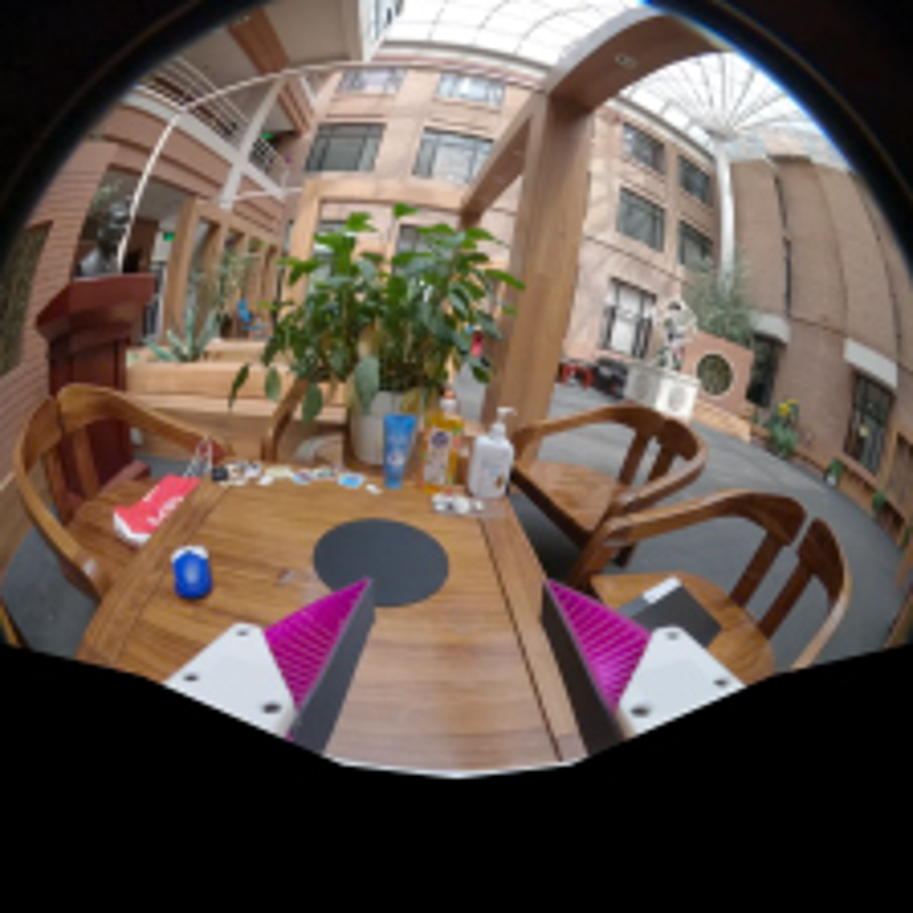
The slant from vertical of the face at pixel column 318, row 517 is 90°.
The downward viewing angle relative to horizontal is 22°.
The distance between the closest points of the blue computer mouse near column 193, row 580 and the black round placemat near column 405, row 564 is 0.165 meters.
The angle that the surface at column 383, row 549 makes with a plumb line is 88°.
